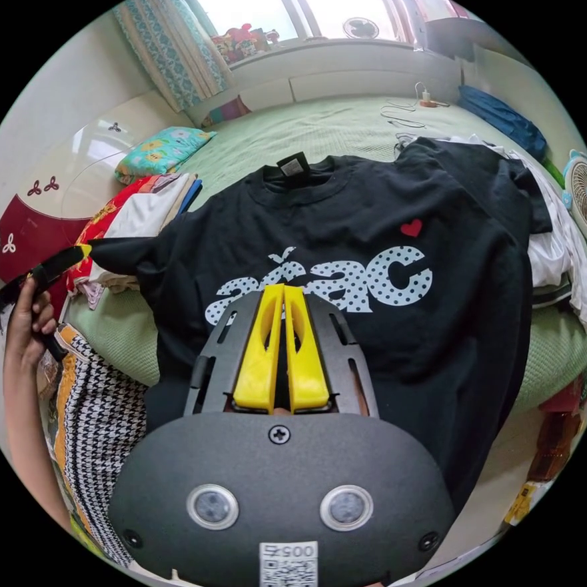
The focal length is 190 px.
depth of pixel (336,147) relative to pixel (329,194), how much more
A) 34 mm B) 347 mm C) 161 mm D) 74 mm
D)
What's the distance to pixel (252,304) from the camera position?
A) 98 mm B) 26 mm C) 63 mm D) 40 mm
A)
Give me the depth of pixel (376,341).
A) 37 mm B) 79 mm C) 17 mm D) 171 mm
D)
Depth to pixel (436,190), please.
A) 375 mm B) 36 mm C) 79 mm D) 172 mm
D)
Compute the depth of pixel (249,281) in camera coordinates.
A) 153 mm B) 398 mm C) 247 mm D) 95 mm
C)
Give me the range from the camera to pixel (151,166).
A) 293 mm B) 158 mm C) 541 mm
C)
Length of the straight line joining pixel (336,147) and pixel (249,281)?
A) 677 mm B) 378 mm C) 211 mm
B)
